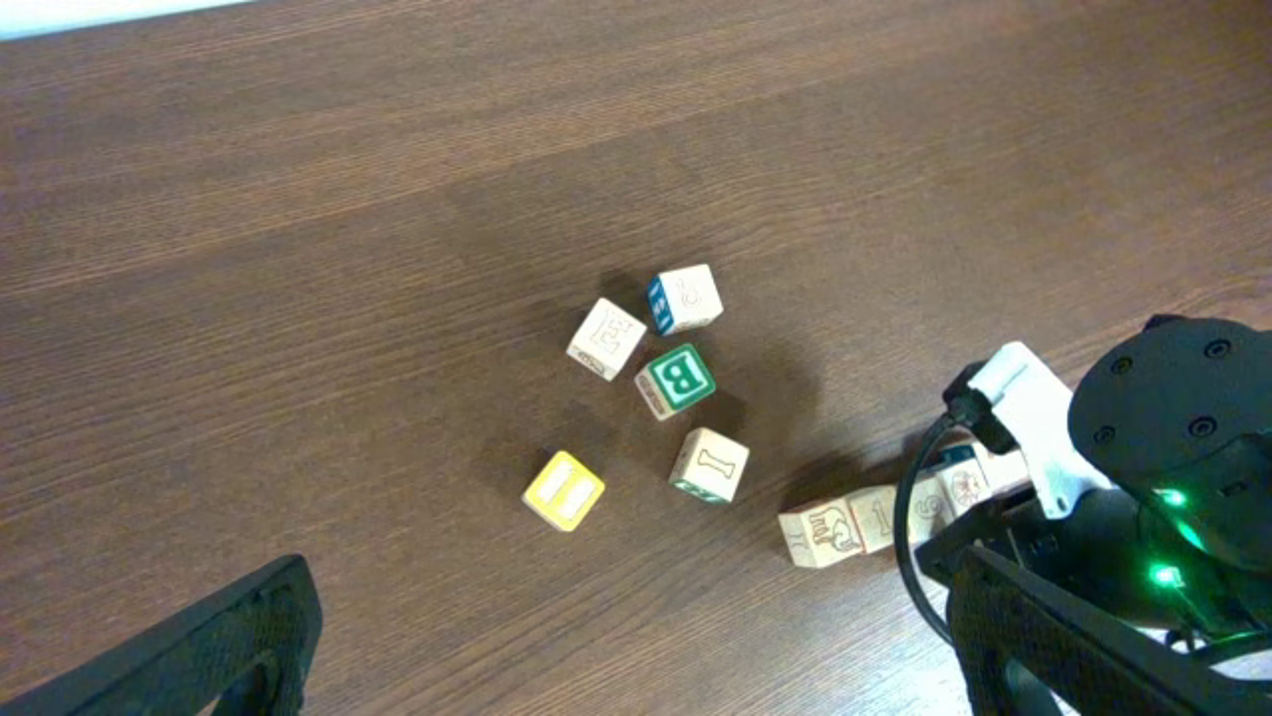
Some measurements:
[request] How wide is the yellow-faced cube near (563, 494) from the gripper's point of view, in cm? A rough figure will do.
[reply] 3 centimetres.
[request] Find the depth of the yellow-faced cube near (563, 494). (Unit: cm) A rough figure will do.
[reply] 32 centimetres.
